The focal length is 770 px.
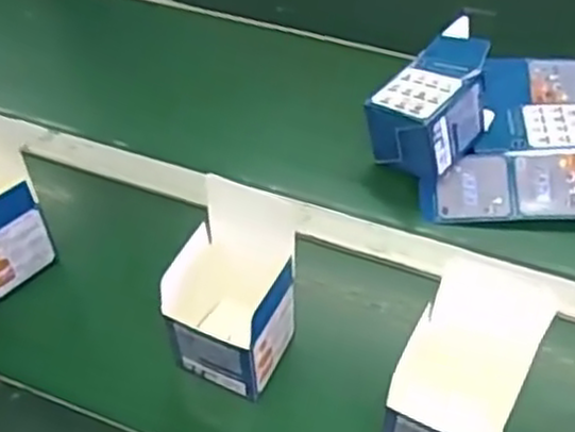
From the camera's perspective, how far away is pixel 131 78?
148.0cm

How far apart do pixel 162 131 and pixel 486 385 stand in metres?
1.15

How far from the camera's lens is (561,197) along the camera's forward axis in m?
0.77

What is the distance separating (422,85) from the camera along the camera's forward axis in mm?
772

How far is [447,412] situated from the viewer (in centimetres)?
55.7

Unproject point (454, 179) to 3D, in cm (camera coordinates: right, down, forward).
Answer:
(17.0, -3.7, 79.5)

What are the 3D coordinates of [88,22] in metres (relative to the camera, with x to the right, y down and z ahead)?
(-0.354, -0.343, 1.352)

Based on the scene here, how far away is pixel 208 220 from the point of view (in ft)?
2.12

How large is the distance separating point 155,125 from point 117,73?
0.505 ft

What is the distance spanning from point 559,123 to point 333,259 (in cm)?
29.1

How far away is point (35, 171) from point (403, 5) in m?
0.51

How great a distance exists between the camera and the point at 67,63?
1.39 metres

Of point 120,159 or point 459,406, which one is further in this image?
point 120,159

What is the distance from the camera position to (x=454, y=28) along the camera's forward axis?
0.84 metres

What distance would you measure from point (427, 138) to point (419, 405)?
0.939 feet

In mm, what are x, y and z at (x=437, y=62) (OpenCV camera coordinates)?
(153, -158, 797)

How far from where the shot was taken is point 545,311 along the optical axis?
543 mm

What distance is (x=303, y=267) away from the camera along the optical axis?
0.73m

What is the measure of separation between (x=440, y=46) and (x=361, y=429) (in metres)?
0.40
